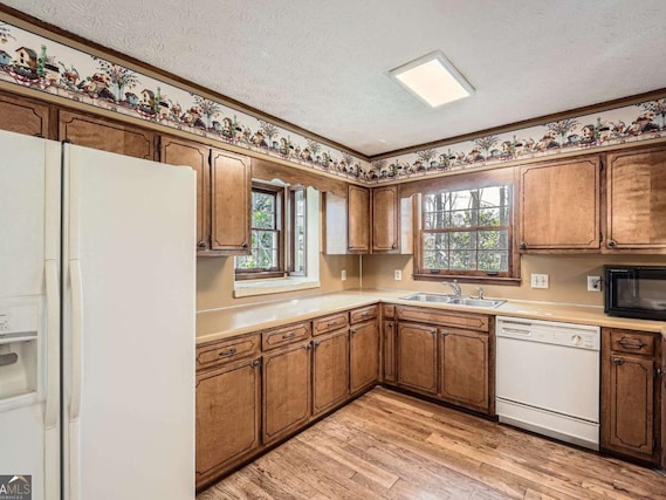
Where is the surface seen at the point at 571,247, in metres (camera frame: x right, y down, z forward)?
(1.87, -0.02, 2.61)

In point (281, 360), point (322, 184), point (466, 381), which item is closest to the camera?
point (281, 360)

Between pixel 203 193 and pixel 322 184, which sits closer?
pixel 203 193

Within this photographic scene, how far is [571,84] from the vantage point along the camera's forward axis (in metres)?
2.24

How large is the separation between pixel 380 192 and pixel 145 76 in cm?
248

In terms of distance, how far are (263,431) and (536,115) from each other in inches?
125

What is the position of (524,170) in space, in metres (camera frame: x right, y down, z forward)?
(1.63, -0.68, 2.84)

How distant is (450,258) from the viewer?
350 centimetres

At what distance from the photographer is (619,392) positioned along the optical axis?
218 cm

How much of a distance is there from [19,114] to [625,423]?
3.83m

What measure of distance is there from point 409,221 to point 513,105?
1492 mm

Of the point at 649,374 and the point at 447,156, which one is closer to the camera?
the point at 649,374

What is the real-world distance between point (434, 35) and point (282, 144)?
154 centimetres

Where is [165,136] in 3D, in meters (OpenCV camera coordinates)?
(-1.04, -0.71, 2.06)

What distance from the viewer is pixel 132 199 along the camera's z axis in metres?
1.38

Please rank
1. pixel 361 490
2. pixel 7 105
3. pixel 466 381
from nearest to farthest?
pixel 7 105, pixel 361 490, pixel 466 381

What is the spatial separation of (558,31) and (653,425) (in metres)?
2.38

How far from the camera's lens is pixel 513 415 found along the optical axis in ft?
8.39

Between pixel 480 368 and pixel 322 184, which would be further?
pixel 322 184

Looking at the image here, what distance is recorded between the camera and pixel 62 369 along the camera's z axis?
1.20 m

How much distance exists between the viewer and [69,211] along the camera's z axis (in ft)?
3.96

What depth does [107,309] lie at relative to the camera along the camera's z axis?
1.31m

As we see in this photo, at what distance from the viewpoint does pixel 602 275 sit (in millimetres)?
2678
